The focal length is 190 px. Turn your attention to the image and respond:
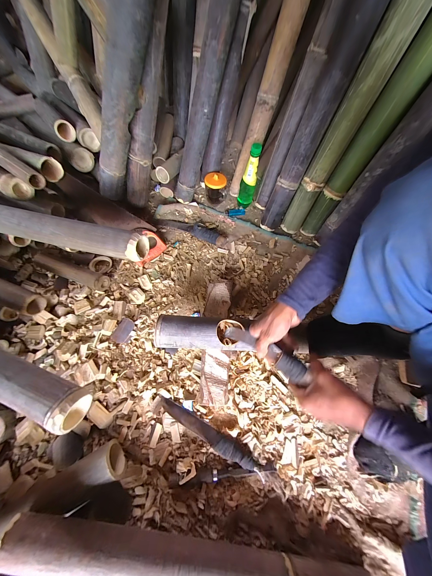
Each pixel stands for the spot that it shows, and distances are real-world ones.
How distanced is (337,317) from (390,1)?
0.589 metres

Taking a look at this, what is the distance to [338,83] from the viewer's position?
413mm

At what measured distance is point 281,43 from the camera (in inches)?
18.05

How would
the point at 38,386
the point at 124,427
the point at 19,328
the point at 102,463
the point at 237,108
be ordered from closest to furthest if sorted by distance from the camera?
the point at 38,386 < the point at 102,463 < the point at 124,427 < the point at 19,328 < the point at 237,108

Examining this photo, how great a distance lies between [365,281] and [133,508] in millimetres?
659

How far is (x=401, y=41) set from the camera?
0.360 m

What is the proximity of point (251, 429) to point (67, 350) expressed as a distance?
20.76 inches

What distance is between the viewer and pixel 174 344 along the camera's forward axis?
44.3cm

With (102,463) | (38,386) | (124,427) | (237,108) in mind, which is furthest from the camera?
(237,108)

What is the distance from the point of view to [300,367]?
0.357 metres

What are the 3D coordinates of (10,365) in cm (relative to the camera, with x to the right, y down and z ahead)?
(-36.4, 13.7, 33.3)

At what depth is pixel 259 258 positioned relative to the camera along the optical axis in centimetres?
64.9

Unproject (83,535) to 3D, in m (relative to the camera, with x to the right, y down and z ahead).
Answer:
(-0.234, 0.434, 0.330)

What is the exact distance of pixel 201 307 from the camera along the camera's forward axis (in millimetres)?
593

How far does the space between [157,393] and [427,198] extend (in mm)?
587

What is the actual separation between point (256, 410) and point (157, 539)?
0.288 metres

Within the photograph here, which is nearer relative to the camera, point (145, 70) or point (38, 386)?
point (38, 386)

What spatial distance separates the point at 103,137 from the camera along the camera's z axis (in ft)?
1.629

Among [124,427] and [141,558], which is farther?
[124,427]

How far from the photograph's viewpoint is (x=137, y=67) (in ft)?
1.298

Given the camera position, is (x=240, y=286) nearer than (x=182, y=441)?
No

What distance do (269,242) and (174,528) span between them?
79.2 centimetres

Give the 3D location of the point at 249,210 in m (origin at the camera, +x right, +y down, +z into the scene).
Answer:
(0.129, -0.302, 0.734)
